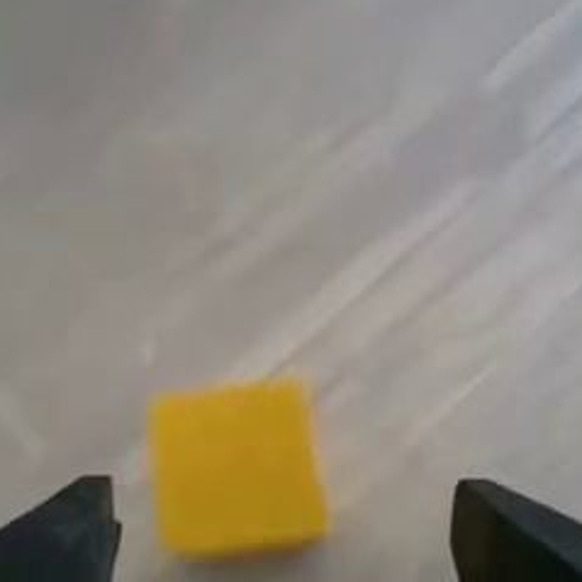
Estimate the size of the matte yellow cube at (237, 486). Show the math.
Actual size ≈ 3.2 cm
Endpoints: (224, 384), (246, 553)
Size in pixels = √((246 - 224)² + (553 - 384)²) = 170 px
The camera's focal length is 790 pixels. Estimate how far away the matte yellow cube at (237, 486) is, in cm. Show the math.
Distance = focal length × actual size / size in pixels = 790 × 3.2 / 170 = 14.9 cm
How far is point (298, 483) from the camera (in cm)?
14.8
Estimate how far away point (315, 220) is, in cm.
18.2
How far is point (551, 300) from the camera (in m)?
0.172
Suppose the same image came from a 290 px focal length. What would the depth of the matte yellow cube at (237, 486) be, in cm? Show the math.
Distance = focal length × actual size / size in pixels = 290 × 3.2 / 170 = 5.5 cm
